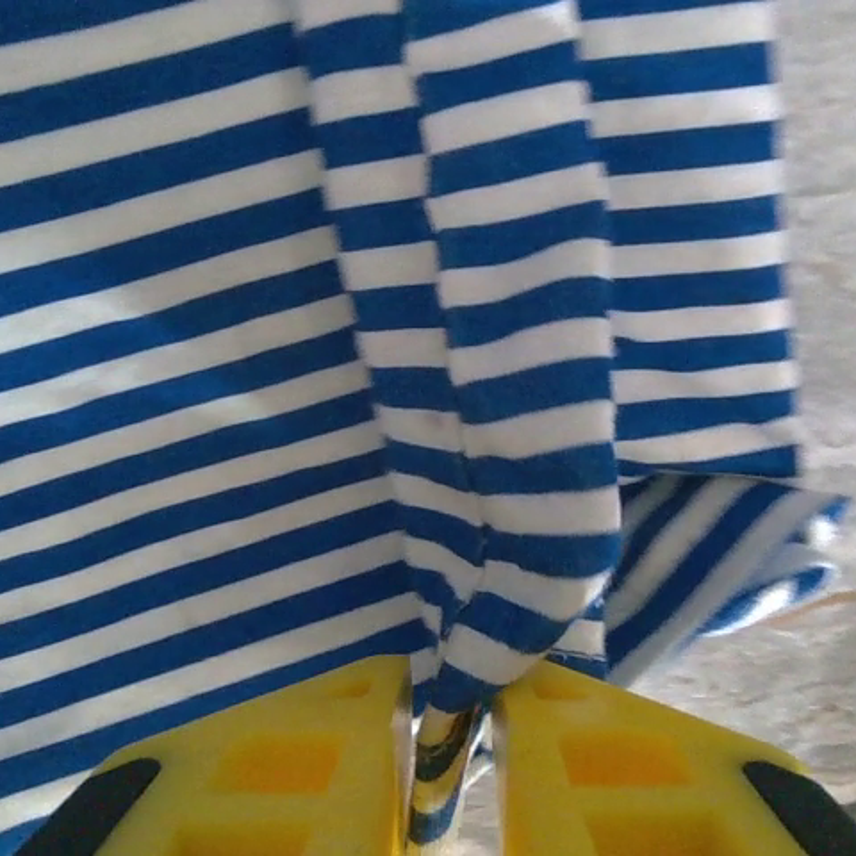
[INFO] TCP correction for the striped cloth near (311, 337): 2 centimeters left, 4 centimeters up
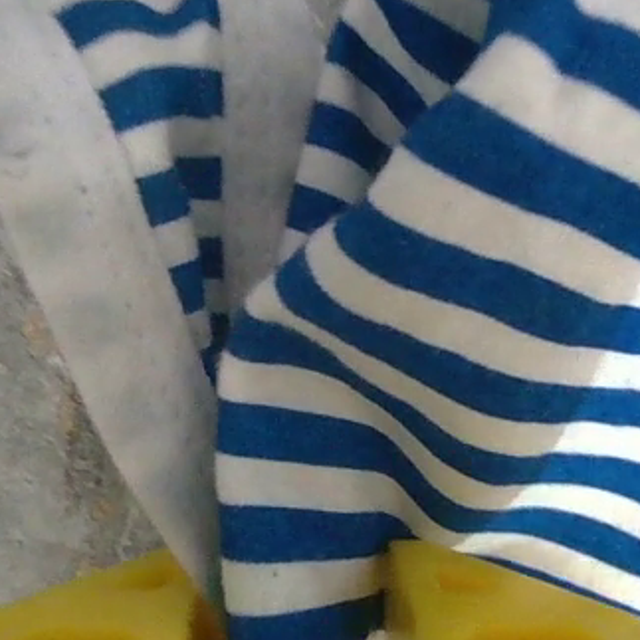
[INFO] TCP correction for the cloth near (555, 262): 2 centimeters right, 5 centimeters up
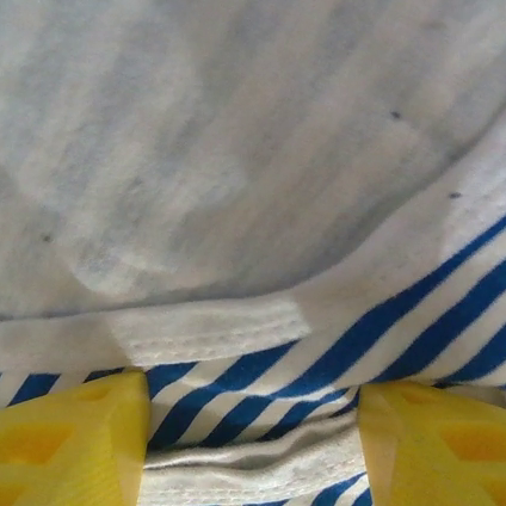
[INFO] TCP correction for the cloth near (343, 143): 1 centimeter right, 5 centimeters up
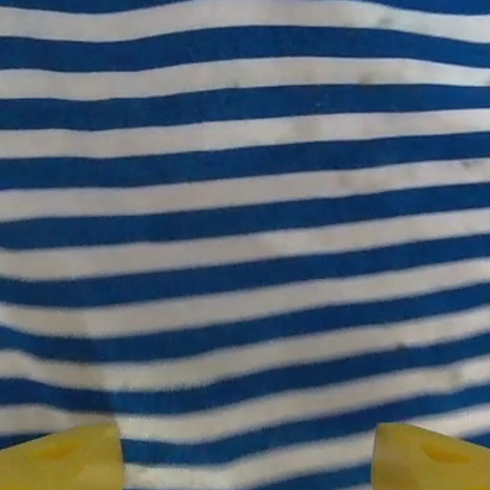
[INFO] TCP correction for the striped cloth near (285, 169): 1 centimeter right, 4 centimeters up
